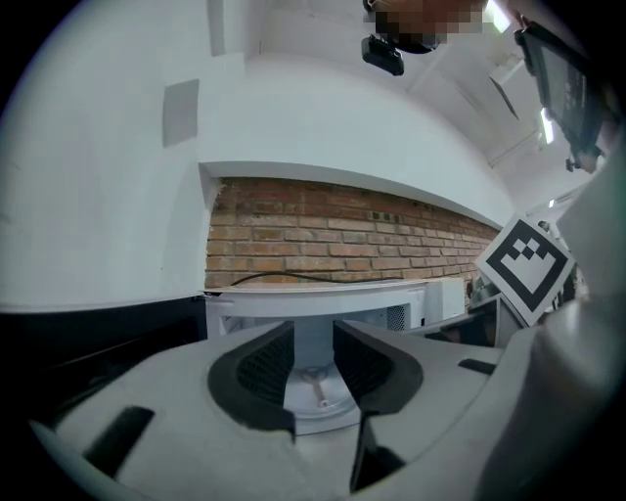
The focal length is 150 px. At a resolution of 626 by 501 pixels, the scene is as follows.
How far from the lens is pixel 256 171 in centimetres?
50.2

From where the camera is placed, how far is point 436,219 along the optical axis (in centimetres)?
79.1

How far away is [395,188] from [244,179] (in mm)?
691

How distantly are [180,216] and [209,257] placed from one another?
18.9 centimetres

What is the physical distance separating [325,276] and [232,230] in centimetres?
40.3

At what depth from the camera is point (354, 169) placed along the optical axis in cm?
51.8

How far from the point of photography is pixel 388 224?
686 millimetres

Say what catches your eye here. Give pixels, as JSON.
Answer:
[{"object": "round clear glass turntable plate", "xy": [315, 392]}]

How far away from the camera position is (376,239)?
2.140ft

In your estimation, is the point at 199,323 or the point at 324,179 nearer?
the point at 199,323

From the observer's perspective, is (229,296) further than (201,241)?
No

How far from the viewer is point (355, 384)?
75 millimetres

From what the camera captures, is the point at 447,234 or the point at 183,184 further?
the point at 447,234

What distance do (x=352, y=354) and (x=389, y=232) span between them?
0.707 metres

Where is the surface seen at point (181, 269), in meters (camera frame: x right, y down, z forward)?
(-0.396, 0.061, 0.353)

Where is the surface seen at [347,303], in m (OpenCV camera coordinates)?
(0.045, 0.072, 0.186)

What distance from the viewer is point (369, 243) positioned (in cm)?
63.9

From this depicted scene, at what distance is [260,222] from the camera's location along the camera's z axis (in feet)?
1.824
